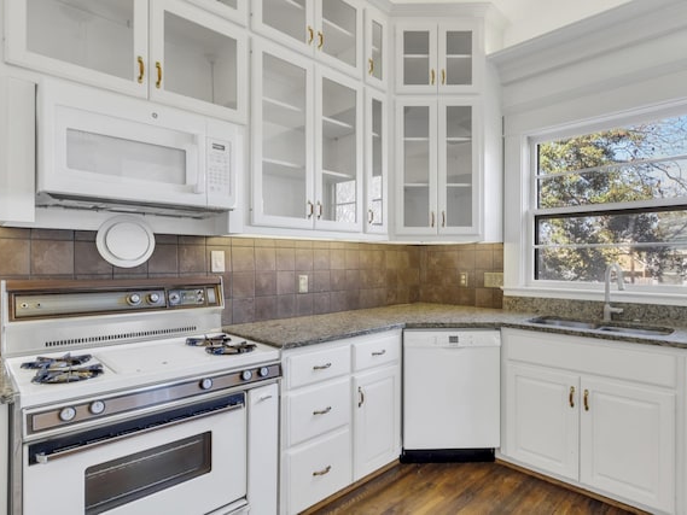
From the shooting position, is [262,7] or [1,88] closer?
[1,88]

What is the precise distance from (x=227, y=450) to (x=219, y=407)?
0.59ft

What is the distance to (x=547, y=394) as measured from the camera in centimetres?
221

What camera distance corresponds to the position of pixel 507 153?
2.91 m

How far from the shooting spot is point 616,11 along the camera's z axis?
2279mm

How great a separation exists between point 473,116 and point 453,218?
0.68m

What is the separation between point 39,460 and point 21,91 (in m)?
1.20

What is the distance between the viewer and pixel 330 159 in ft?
7.90

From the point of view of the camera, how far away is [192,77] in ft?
6.10

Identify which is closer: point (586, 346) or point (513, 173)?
point (586, 346)

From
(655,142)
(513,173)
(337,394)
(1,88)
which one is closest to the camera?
(1,88)

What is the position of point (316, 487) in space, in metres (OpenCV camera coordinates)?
(-0.12, 1.07, 1.95)

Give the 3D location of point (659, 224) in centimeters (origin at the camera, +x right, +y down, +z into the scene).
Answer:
(181, -19, 238)

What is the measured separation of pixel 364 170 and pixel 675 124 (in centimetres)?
176

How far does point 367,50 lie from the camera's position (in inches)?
102

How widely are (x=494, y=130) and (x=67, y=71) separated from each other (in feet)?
7.94

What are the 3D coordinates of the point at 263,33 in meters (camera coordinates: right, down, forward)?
(-0.39, -1.10, 2.07)

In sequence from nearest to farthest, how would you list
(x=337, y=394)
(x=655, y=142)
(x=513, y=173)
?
1. (x=337, y=394)
2. (x=655, y=142)
3. (x=513, y=173)

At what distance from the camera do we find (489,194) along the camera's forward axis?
280 centimetres

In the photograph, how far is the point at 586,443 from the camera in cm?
209

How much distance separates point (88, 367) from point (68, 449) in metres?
0.29

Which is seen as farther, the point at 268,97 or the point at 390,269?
the point at 390,269

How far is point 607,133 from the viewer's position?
2572 millimetres
